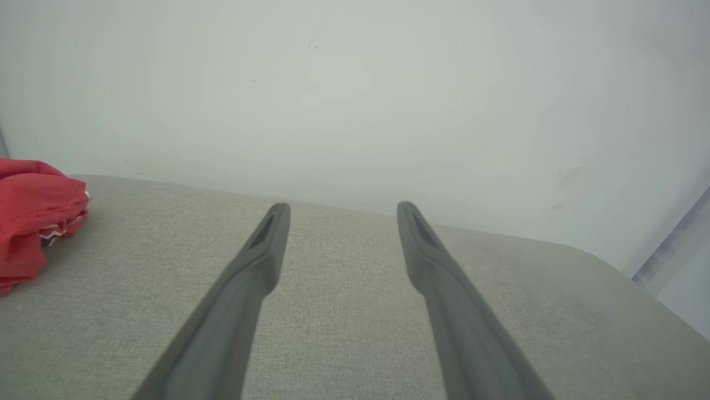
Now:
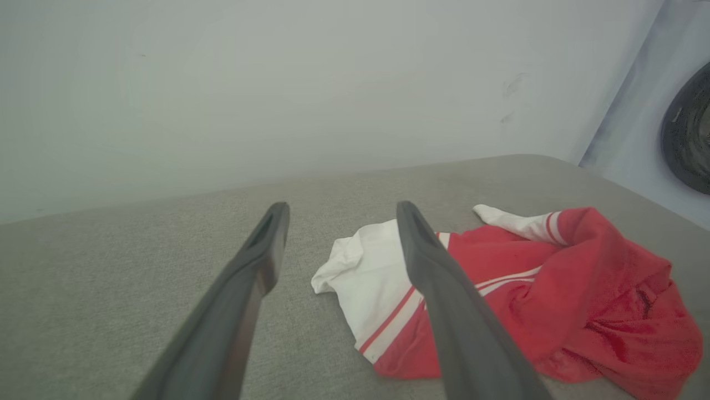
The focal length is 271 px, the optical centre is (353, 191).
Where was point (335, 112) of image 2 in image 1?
[391, 160]
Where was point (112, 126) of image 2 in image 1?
[216, 126]
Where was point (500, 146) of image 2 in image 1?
[545, 233]
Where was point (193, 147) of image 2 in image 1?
[268, 158]
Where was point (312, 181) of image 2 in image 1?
[354, 212]
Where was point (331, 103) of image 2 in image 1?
[390, 151]
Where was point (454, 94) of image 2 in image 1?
[507, 171]
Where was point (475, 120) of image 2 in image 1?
[523, 200]
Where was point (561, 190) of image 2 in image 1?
[591, 289]
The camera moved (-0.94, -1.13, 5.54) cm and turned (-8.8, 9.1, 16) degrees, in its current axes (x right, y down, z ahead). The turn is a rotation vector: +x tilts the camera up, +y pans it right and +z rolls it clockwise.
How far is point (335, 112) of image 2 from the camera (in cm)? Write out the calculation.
Same point in image 1: (391, 160)
Lens distortion: small
With the camera's turn undone = (391, 160) rotated by (8.8, -9.1, -16) degrees = (333, 114)
Parallax in x = 333 - 335 = -2 px, too small to triangulate
Depth by eye ≈ 57.5 cm
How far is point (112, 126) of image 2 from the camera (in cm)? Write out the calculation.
Same point in image 1: (216, 126)
Lens distortion: too large to triangulate
Depth by eye ≈ 44.3 cm
